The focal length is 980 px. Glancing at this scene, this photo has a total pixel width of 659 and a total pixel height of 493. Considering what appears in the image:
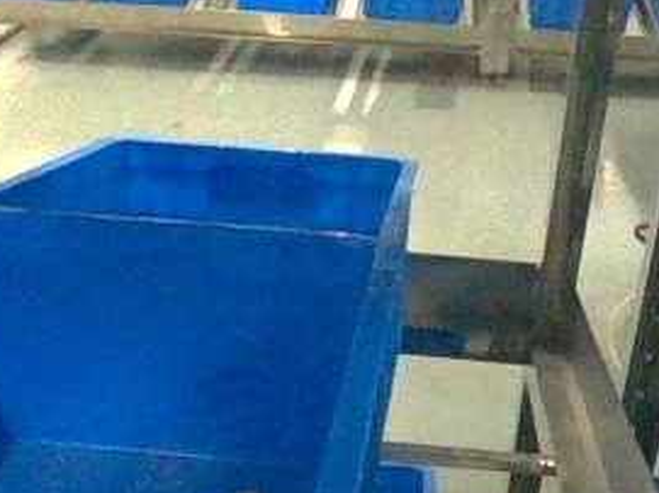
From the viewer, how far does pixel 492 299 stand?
1.01 metres

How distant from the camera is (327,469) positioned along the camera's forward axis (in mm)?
347

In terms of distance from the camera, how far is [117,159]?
3.382 ft

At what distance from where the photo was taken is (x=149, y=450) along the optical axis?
0.65 meters

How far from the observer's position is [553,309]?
98.5 centimetres
